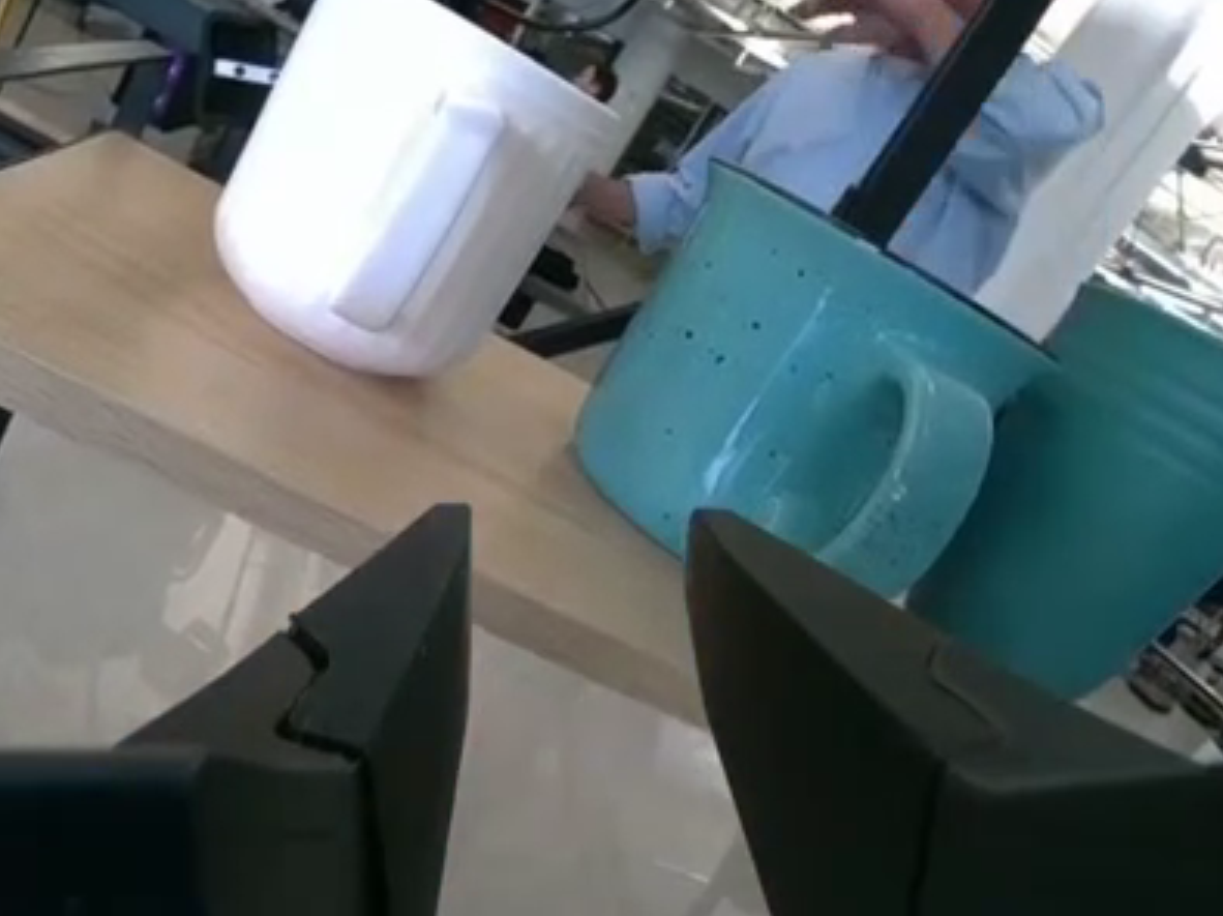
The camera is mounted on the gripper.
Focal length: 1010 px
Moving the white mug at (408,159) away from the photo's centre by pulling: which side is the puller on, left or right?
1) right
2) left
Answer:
2) left
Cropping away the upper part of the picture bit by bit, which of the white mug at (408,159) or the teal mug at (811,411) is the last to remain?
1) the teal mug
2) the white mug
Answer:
1) the teal mug
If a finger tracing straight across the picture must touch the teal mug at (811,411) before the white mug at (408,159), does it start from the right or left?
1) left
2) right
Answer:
2) right
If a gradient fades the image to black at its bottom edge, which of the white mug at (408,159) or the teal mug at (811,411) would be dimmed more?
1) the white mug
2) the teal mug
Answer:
2) the teal mug
